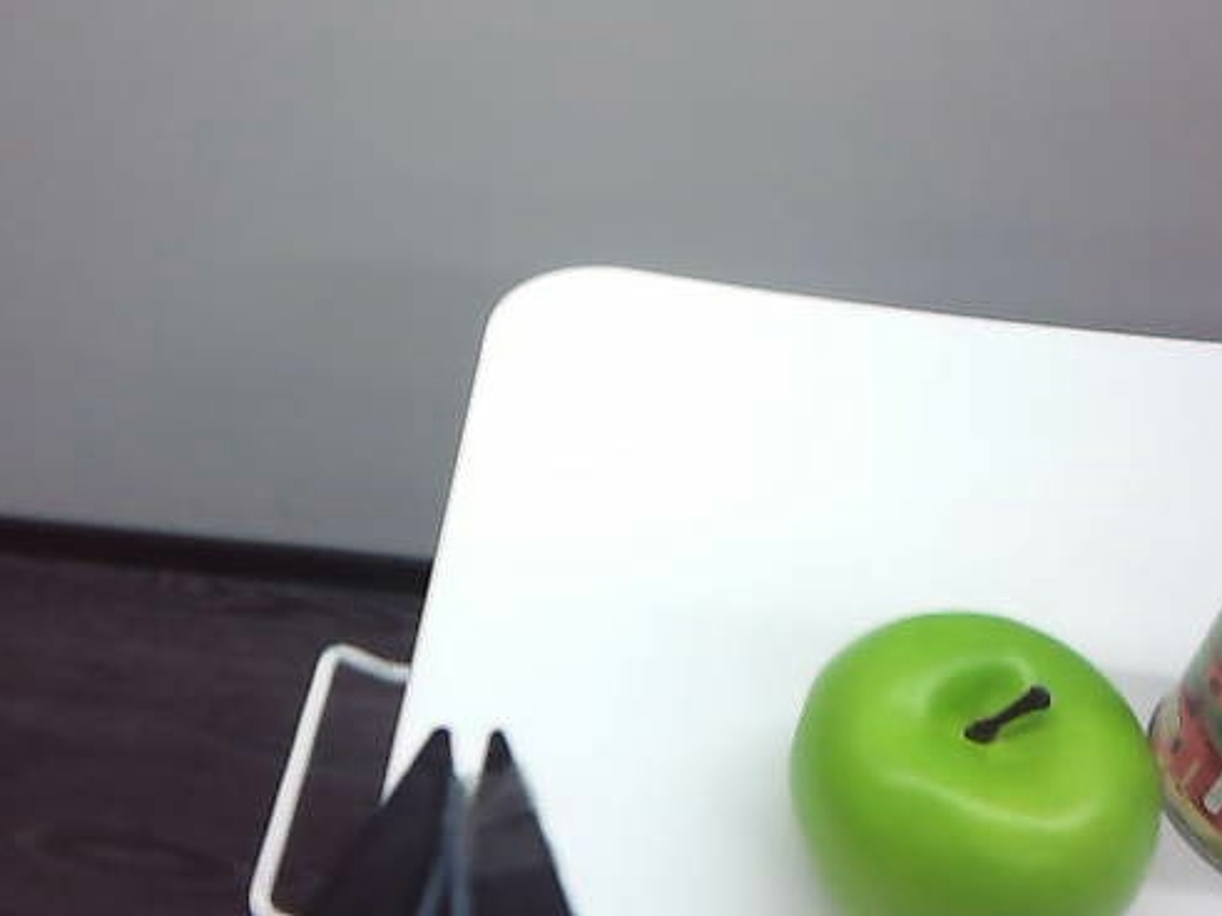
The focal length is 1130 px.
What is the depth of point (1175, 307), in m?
0.871
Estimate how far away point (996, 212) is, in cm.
83.6
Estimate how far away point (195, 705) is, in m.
1.100
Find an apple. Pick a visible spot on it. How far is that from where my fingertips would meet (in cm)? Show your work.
Where the fingertips would meet: at (463, 774), depth ~ 9.5 cm
Apple: at (976, 777), depth ~ 24.1 cm
Ahead = object depth - fingertip depth = 24.1 - 9.5 = 14.6 cm
Right of the fingertips ~ 9.5 cm
Down from the fingertips ~ 5.9 cm
Straight-line distance = sqrt(ahead**2 + right**2 + down**2) = sqrt(14.6**2 + 9.5**2 + 5.9**2) = 18.4 cm
